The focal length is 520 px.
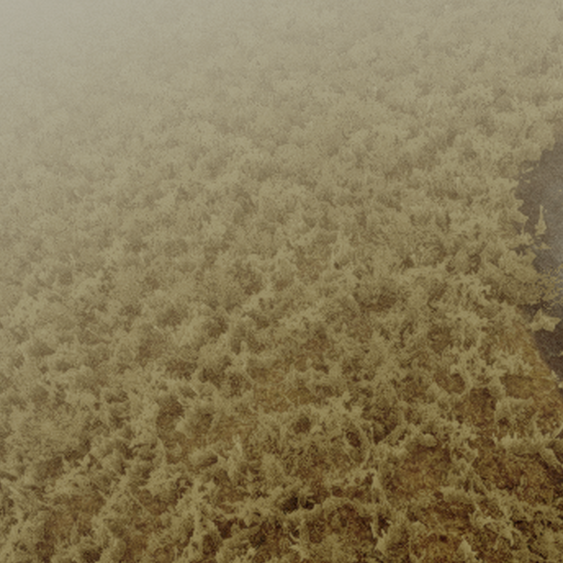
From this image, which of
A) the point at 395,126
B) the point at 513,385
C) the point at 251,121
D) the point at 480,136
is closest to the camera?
the point at 513,385

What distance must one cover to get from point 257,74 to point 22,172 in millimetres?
5721

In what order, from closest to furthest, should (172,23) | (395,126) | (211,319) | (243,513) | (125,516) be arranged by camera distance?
1. (243,513)
2. (125,516)
3. (211,319)
4. (395,126)
5. (172,23)

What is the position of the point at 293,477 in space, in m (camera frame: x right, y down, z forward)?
(0.09, 1.87, 5.63)

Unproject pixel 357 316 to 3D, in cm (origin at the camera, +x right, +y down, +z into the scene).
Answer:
(99, 41, 731)

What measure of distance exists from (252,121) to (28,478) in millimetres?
7521

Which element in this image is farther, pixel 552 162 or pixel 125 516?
pixel 552 162

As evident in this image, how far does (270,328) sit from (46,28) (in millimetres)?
16553

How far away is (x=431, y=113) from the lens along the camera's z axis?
9212 millimetres

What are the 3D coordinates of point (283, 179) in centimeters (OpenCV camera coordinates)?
(4, -190, 941)

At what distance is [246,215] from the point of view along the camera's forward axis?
8.97 m

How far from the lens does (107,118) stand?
1074 cm

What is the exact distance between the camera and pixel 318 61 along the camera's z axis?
11672mm

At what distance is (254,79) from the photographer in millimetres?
11693

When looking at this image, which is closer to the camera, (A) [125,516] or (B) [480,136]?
(A) [125,516]

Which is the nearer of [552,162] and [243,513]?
[243,513]

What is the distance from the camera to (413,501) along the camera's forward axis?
5.59m

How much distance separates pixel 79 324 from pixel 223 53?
27.1 ft

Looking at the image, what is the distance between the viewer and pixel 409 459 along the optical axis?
609 cm

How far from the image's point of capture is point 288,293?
7.74 m

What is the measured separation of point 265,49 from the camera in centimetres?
1229

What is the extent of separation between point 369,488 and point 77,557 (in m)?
3.08

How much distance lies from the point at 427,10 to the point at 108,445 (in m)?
11.8
